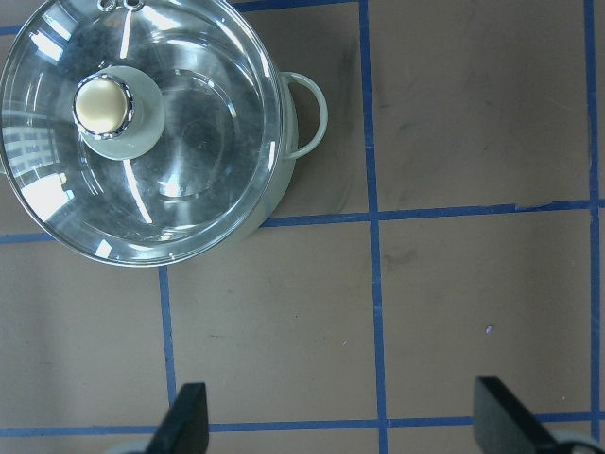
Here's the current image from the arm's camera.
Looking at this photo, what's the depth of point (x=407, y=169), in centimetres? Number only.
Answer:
48.0
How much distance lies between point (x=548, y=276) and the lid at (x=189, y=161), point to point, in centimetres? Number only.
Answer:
40.3
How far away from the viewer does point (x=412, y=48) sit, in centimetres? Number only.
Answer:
47.0
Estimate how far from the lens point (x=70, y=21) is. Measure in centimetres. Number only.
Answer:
36.9
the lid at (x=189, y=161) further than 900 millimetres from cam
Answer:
no
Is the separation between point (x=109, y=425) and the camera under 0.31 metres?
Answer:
no
